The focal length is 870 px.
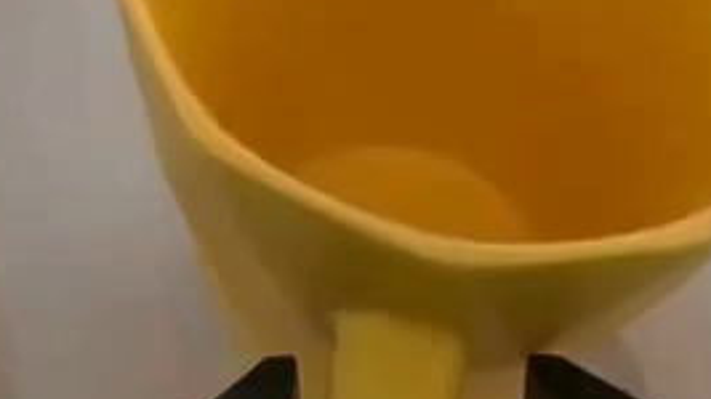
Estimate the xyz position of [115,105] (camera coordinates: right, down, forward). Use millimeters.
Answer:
(-58, -23, 209)

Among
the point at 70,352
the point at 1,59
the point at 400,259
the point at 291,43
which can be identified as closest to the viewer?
the point at 400,259

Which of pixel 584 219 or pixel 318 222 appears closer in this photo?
pixel 318 222

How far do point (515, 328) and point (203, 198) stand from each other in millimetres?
38

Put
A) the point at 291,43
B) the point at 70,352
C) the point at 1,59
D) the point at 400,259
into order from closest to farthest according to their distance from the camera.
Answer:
the point at 400,259, the point at 291,43, the point at 70,352, the point at 1,59

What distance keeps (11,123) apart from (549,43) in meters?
0.126

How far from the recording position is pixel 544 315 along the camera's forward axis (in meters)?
0.094

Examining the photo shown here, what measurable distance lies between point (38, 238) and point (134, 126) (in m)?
0.036

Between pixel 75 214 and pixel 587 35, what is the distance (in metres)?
0.115

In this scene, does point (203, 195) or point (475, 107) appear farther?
point (475, 107)

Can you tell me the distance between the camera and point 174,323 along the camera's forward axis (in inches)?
7.10

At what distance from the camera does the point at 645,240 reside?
8.5 cm

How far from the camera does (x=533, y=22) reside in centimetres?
15.4

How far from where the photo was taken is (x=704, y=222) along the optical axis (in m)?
0.087

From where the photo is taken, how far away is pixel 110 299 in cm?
18.2

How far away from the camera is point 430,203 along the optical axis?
0.595 feet

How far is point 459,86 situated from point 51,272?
0.311 ft

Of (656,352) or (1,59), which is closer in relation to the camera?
(656,352)

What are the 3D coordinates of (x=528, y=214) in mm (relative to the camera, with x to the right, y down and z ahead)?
(36, 3, 178)

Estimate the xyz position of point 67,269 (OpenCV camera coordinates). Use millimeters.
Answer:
(-62, 15, 185)

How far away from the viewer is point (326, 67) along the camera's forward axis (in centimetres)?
16.4

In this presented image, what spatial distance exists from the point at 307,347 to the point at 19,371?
0.286 ft

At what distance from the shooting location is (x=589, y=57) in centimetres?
15.0
